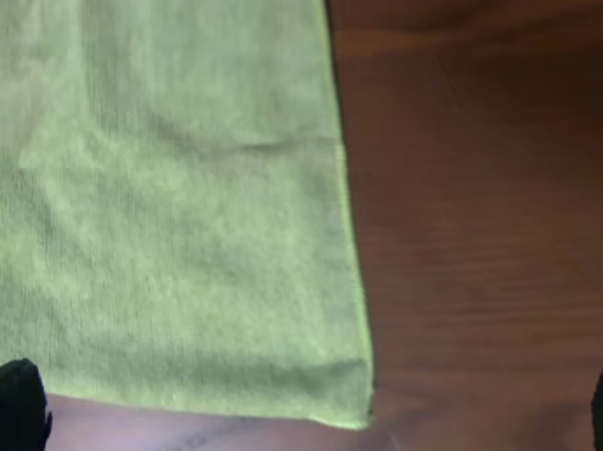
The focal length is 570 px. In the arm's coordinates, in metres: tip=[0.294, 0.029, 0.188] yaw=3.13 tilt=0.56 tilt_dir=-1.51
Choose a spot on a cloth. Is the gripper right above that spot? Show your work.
Cloth: at (62, 194)
Going straight down, the gripper lands at: (329, 319)
Offset right in the image ≈ -0.144 m
Offset up in the image ≈ 0.063 m
Image right, in the arm's axes = (cos(yaw), sin(yaw)) = (cos(3.13), sin(3.13)) = (-1.000, 0.012)
Image up, in the arm's axes = (-sin(yaw), cos(yaw)) = (-0.012, -1.000)
Move = offset right × image right + offset up × image up = -0.144 × (-1.000, 0.012) + 0.063 × (-0.012, -1.000) = (0.143, -0.065) m
New position = tip + move = (0.294, 0.029) + (0.143, -0.065) = (0.437, -0.036) m
Distance to move = √(0.143² + (-0.065)²) = 0.157 m
Lined up (within 0.02 m)? 0.157 ≥ 0.02, so no
